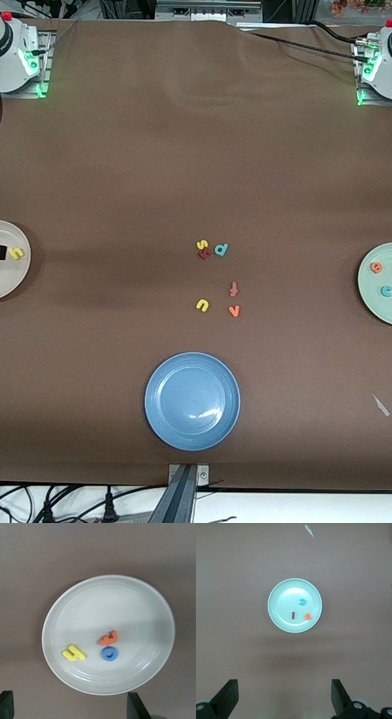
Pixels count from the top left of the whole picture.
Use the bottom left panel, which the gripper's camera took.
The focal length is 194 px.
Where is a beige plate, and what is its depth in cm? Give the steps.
Position in the image: (143, 605)
Edge pixels: (42, 635), (174, 635)
Apparent size = 174 - 42 = 132 px
Real size ≈ 19.7 cm
Depth = focal length · real size / apparent size = 194 · 19.7 / 132 = 29.0 cm
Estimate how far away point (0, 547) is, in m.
0.26
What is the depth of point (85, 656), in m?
0.32
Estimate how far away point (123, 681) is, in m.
0.33
